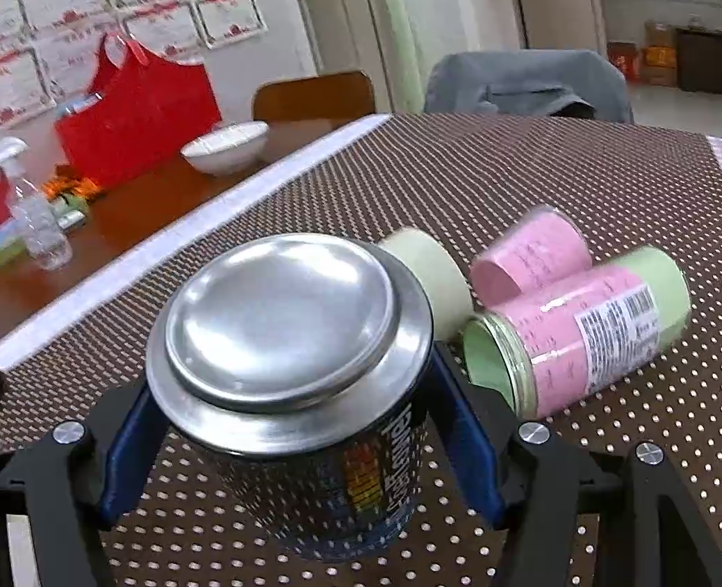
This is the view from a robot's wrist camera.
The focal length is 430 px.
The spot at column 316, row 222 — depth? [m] 0.475 m
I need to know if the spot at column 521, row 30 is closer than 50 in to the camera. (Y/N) N
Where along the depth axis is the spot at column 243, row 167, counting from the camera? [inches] 27.9 in
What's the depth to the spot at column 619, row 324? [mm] 191 mm
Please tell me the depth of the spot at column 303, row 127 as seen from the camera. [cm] 87.1 cm
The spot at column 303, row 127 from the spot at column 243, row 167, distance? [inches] 8.9 in
